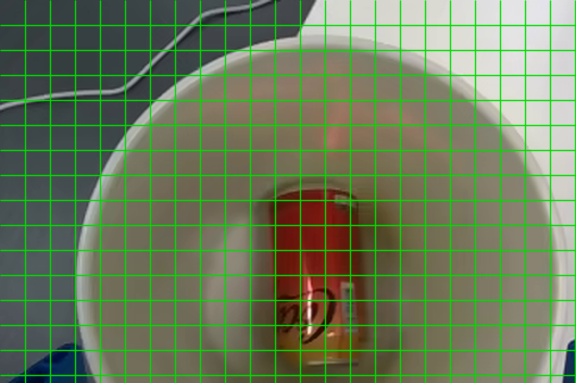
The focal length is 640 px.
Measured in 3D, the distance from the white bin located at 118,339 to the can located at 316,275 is 17.2 centimeters.
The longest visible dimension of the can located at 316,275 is 11.8 centimeters.
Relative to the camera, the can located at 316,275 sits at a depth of 42.6 centimeters.
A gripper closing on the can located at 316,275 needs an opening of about 6.1 centimeters.
